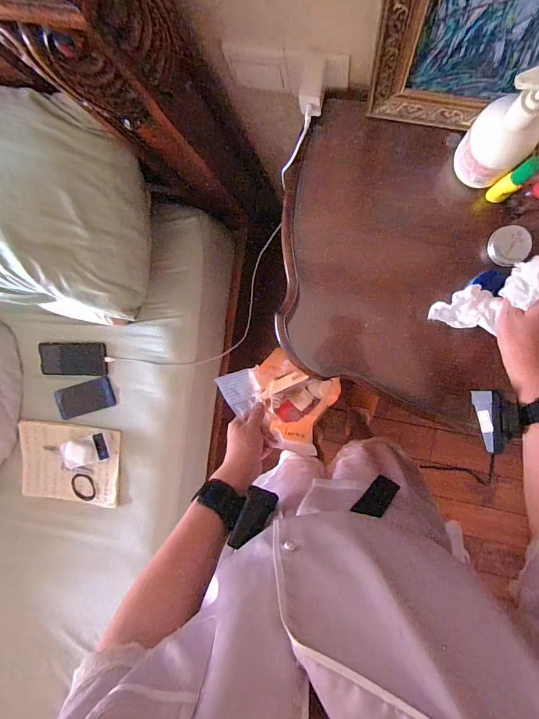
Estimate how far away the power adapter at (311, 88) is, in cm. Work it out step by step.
Edge pixels: (315, 52), (306, 117)
Actual span: about 8.6 cm
Apparent span = sqrt((315 - 306)^2 + (117 - 52)^2) = 66 px
Focal length: about 350 px
Depth = focal length * actual span / apparent span = 350 * 8.6 / 66 = 45.6 cm
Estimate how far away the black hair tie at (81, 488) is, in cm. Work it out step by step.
Edge pixels: (83, 472), (83, 501)
Actual span: about 6.7 cm
Apparent span = 501 - 472 = 29 px
Depth = focal length * actual span / apparent span = 350 * 6.7 / 29 = 80.9 cm
